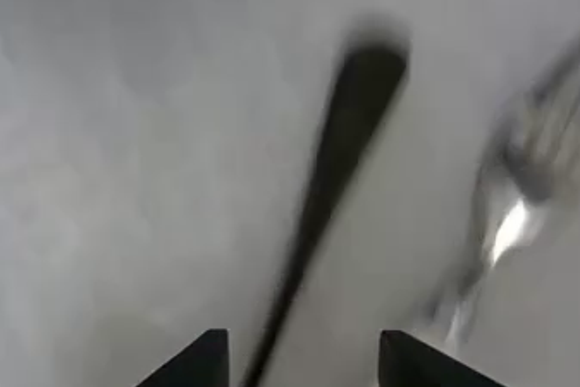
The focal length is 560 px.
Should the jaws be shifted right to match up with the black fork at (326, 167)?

Yes

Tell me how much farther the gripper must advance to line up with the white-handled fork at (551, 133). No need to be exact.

0.08m

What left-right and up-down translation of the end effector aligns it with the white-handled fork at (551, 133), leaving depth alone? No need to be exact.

Right by 0.09m, up by 0.03m

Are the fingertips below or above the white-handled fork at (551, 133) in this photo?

Below

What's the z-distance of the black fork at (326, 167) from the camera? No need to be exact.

0.18m

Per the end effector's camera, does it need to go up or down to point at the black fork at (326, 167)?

Up

